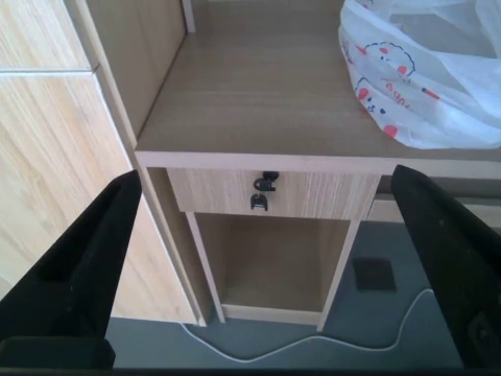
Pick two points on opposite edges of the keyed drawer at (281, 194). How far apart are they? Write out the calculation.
True span ≈ 28.8 cm
Endpoints: (175, 191), (373, 197)
Apparent span = √((373 − 175)² + (197 − 191)²) = 198 px
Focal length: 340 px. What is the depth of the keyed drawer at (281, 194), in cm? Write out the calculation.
Depth = focal length × true span / apparent span = 340 × 28.8 / 198 = 49.5 cm
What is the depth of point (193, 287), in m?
0.788
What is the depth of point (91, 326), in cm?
9.0
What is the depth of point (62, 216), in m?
0.582
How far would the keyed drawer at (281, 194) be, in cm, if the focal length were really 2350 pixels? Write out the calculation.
Depth = focal length × true span / apparent span = 2350 × 28.8 / 198 = 341.8 cm
